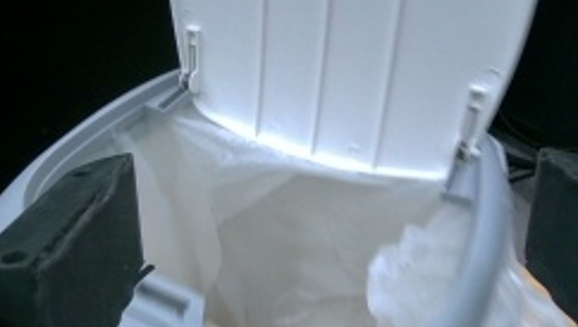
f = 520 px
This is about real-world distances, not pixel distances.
Query: Say how far the spot at <51, 99> is from the spot at <459, 168>.
Result: About 138.6 centimetres apart.
Query: the spot at <211, 122> further than 39 centimetres from cam
(yes/no)
Result: No.
Query: Which is nearer in depth, the spot at <478, 156> or the spot at <51, 99>?
Result: The spot at <478, 156>.
Query: Under 10 centimetres from the camera, the spot at <459, 168>? (yes/no)
Result: No.
